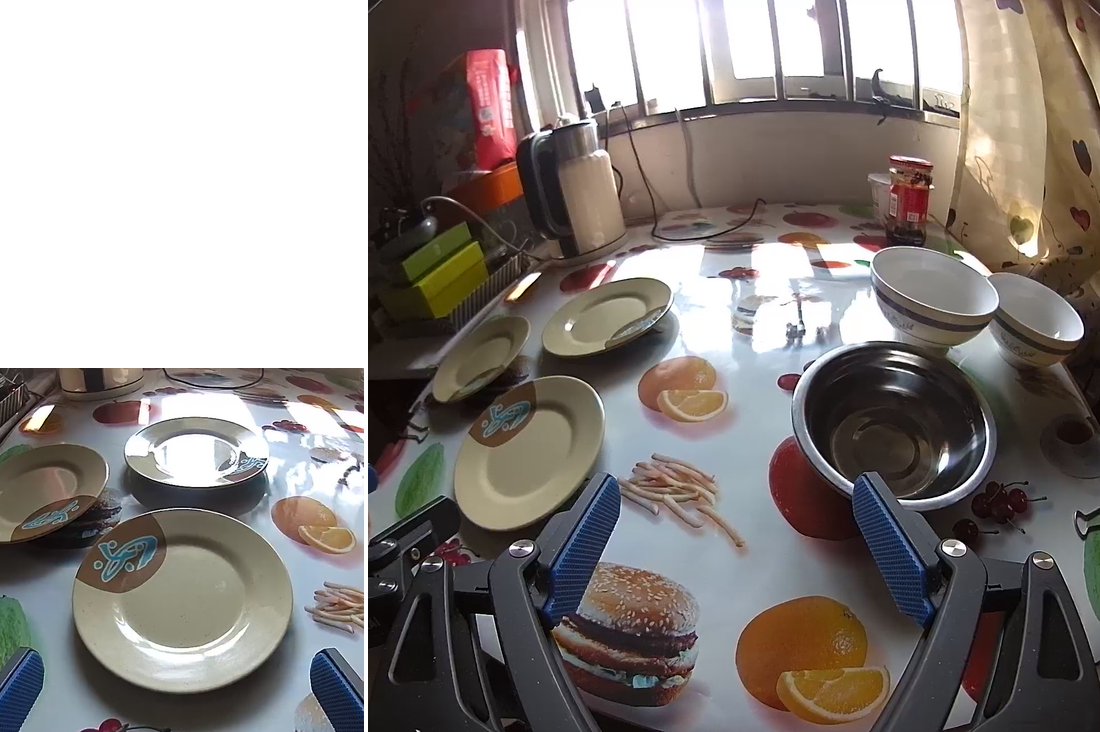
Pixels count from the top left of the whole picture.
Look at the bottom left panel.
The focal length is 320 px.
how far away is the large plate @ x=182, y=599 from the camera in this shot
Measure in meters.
Estimated at 0.215 meters.
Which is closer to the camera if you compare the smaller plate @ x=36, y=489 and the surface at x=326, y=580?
The surface at x=326, y=580, I think.
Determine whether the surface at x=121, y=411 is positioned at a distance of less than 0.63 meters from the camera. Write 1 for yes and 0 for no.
1
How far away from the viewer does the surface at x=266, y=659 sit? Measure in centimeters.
Estimated at 17.5 centimeters.
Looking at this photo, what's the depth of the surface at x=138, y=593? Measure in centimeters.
About 21.8 centimeters.
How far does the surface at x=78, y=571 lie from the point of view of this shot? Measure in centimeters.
21.7 centimeters from the camera.
